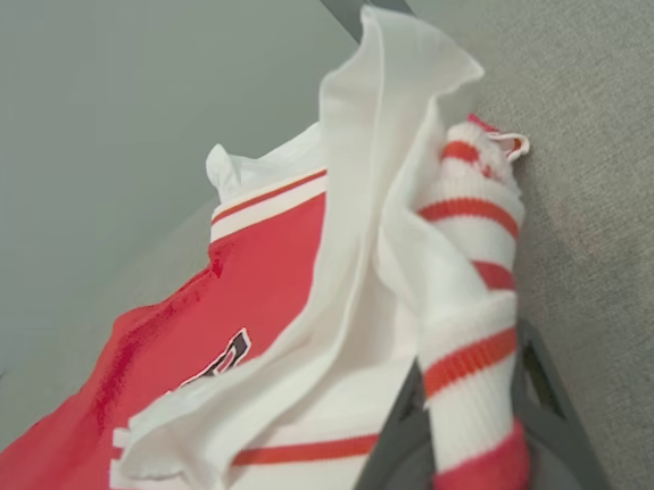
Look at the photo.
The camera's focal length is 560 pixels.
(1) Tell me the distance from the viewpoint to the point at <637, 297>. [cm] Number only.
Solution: 15.3
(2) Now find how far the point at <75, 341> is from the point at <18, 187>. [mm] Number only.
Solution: 425
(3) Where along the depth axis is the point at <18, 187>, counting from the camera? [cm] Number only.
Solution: 85.3
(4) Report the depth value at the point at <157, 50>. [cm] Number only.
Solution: 71.4
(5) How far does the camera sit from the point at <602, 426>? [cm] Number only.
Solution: 14.2
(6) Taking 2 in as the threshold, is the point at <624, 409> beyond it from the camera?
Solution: yes
